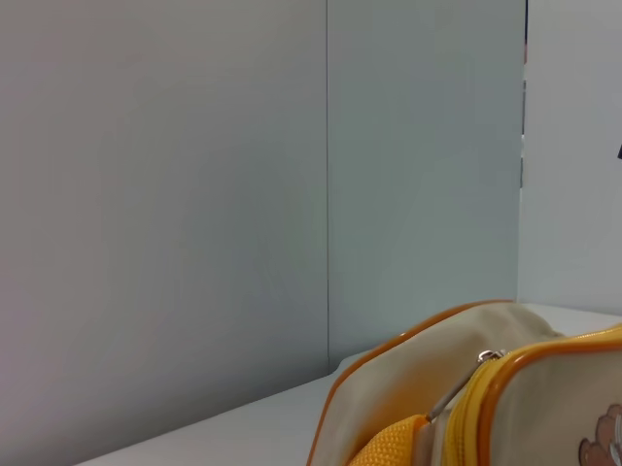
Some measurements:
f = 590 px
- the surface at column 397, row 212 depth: 71.4 centimeters
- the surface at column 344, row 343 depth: 67.3 centimeters
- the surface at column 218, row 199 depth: 54.1 centimeters
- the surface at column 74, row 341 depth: 46.8 centimeters
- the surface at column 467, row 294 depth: 83.0 centimeters
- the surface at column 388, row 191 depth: 69.9 centimeters
